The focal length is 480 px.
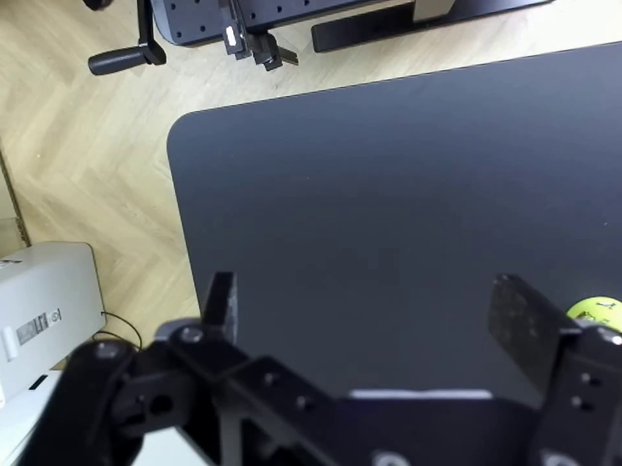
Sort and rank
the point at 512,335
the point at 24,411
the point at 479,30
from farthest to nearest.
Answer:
the point at 24,411, the point at 479,30, the point at 512,335

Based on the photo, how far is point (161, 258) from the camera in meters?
1.596

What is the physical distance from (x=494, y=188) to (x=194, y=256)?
44.5 centimetres

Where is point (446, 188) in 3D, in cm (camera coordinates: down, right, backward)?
(-5.9, 17.8, -64.6)

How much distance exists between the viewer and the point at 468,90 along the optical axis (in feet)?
1.995

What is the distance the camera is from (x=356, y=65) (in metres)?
1.291

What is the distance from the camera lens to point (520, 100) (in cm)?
60.1

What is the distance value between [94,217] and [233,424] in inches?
66.05

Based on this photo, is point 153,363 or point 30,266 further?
point 30,266

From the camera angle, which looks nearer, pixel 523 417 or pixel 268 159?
pixel 523 417

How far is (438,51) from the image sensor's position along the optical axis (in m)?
1.244

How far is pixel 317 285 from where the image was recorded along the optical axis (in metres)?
0.718

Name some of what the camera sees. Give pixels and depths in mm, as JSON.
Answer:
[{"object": "mug", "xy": [615, 316], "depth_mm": 592}]

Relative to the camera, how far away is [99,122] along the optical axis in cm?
149.9

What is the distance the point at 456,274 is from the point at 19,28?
5.056ft

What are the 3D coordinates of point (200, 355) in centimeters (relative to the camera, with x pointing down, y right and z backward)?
(2.8, -2.5, -10.6)

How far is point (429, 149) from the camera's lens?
0.636 m

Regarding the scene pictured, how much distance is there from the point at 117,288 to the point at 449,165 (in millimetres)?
1383
